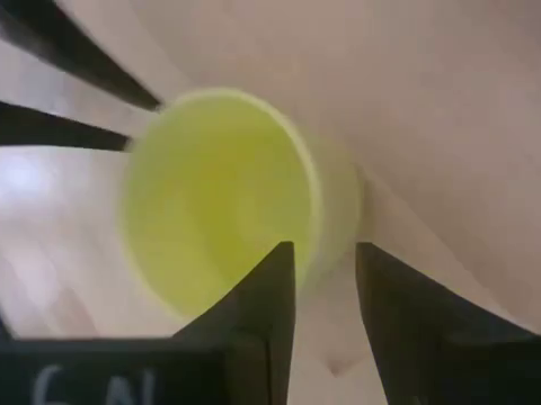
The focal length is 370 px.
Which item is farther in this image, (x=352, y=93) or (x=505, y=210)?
(x=352, y=93)

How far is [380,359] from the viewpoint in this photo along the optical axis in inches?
3.38

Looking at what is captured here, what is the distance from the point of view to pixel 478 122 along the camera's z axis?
0.546ft

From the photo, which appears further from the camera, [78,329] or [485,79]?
[78,329]

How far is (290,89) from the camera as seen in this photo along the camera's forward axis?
207 millimetres

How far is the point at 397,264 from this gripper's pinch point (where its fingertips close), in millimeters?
26

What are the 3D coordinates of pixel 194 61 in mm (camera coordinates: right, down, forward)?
(-48, -90, 235)

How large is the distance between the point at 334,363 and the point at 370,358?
2.0cm

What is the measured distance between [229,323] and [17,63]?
13.49 inches

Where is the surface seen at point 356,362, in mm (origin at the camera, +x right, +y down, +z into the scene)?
(45, 84, 189)

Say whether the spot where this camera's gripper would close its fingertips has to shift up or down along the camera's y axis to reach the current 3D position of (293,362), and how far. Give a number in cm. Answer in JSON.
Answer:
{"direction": "down", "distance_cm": 7.1}

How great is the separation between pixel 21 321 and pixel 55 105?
6.88 inches

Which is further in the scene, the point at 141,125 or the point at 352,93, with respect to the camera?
the point at 141,125

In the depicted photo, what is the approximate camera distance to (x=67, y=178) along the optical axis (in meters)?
0.285

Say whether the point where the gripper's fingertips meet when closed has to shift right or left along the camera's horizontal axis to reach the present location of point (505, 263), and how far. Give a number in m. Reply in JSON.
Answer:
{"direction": "right", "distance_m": 0.091}

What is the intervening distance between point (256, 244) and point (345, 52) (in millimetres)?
114

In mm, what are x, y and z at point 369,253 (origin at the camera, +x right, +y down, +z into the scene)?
(26, 14, 96)

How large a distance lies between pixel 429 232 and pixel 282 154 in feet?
0.275

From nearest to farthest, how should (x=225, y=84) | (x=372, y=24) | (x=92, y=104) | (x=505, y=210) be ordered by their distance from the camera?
(x=505, y=210) < (x=372, y=24) < (x=225, y=84) < (x=92, y=104)

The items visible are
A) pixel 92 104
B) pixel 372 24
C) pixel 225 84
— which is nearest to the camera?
pixel 372 24

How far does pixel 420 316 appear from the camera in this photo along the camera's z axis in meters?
0.065

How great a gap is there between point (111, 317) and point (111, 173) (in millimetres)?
101

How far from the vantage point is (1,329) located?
31.7 cm

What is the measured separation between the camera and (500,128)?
0.162m

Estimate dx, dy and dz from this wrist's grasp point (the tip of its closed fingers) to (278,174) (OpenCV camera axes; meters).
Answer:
(-0.011, -0.033, 0.088)

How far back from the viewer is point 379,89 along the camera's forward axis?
0.611 ft

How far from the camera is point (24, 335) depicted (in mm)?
301
